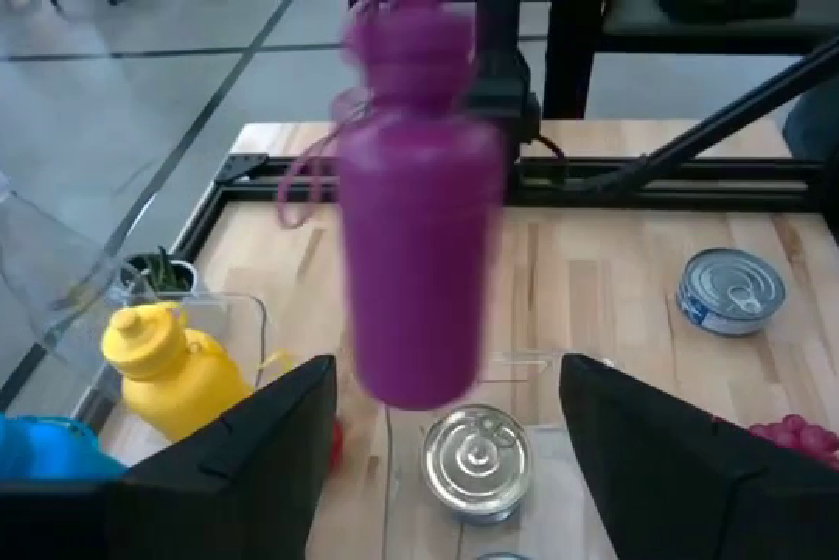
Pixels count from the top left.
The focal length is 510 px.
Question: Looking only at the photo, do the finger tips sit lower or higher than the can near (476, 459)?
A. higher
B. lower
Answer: A. higher

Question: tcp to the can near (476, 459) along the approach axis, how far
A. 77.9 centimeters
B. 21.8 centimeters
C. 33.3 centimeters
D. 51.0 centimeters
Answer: B. 21.8 centimeters

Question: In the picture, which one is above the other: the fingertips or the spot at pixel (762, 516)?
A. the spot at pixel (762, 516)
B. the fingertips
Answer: B. the fingertips

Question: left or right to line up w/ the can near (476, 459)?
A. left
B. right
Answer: B. right

